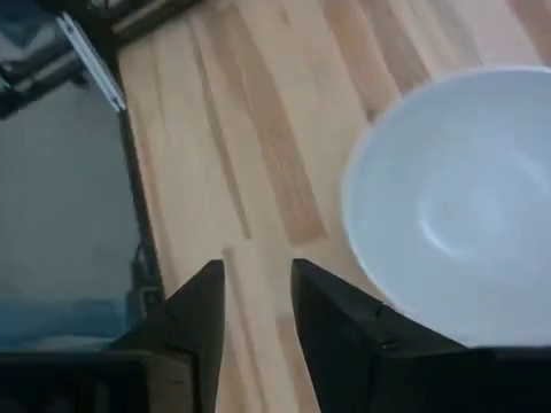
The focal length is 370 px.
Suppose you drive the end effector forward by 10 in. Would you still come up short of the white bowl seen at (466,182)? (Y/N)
N
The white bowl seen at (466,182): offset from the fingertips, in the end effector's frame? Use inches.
7.7 in to the right, 1.3 in down, 8.0 in forward
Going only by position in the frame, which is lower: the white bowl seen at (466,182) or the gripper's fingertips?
the gripper's fingertips
